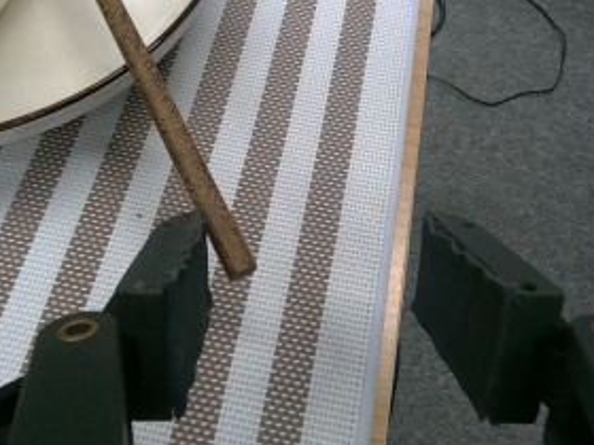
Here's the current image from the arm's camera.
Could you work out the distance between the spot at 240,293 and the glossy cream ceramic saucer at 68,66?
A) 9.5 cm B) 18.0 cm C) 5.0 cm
A

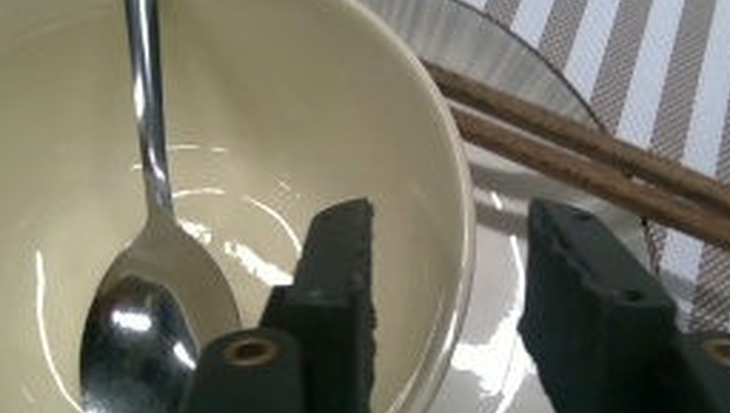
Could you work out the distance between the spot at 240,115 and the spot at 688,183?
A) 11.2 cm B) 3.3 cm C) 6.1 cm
A

